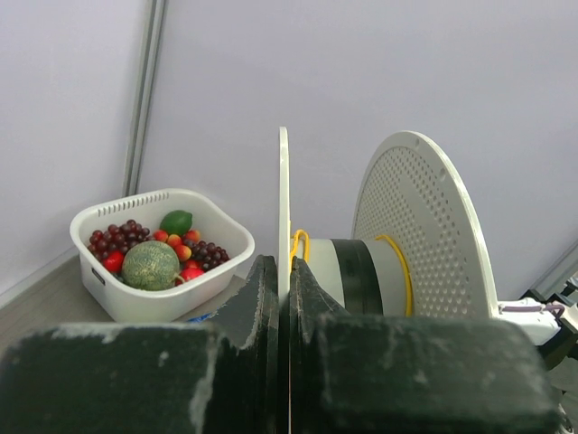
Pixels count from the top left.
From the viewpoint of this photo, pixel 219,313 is 3.4in away.
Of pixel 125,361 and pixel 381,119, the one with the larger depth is pixel 381,119.
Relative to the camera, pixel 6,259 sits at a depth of 26.4in.
